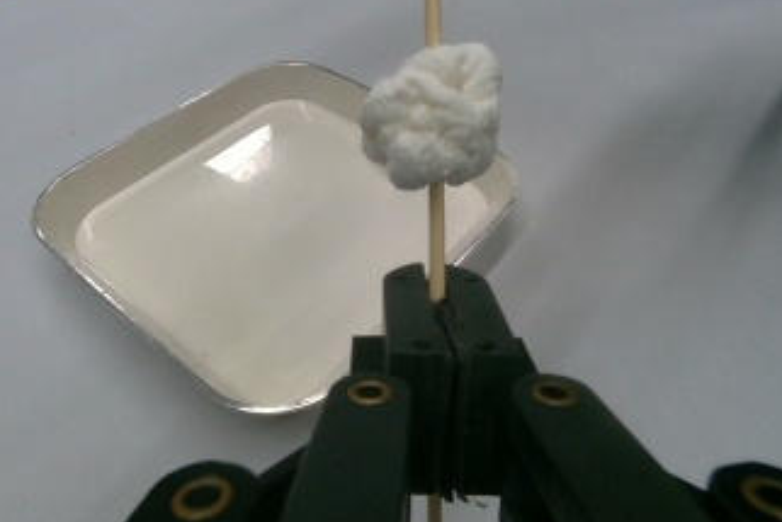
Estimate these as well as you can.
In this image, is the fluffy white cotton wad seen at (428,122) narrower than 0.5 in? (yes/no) no
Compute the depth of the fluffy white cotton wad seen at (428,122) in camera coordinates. about 9 cm
